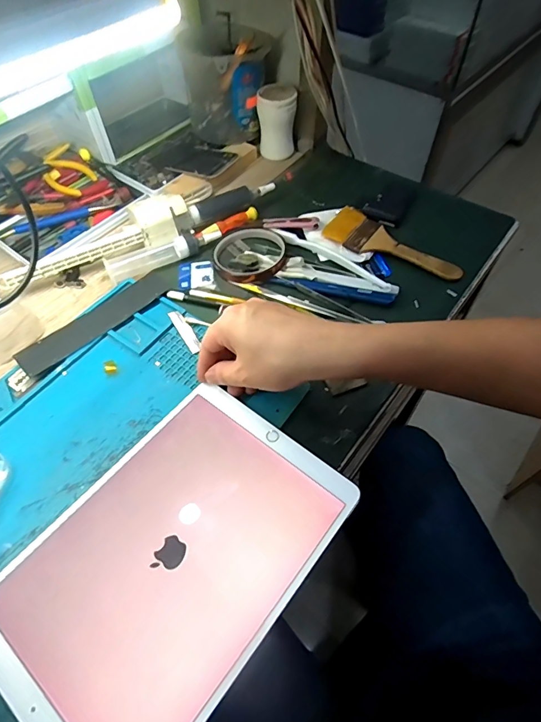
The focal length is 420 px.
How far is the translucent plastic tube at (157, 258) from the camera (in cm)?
48.9
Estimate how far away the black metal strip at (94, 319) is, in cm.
44.2
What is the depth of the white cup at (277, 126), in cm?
59.9
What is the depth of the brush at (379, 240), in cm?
49.7
